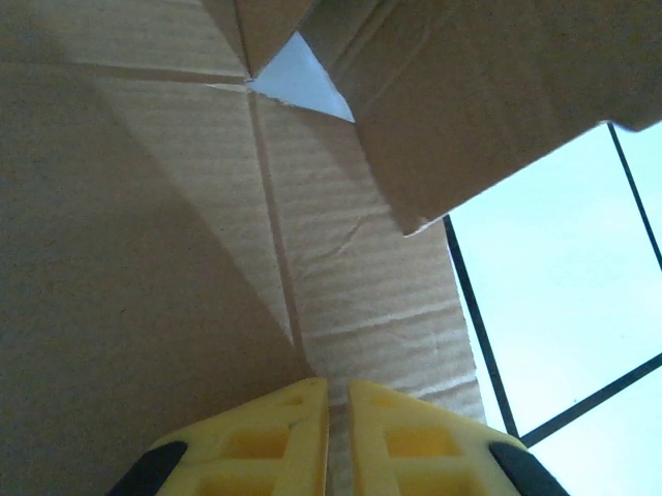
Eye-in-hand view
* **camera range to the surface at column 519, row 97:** 0.074 m.
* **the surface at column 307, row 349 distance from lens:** 0.098 m.
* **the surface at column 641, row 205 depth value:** 0.164 m.
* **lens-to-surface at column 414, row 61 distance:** 0.090 m.
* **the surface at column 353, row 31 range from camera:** 0.099 m.
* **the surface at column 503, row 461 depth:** 0.059 m.
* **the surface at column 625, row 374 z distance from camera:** 0.140 m.
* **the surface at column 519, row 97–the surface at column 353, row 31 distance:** 0.046 m.
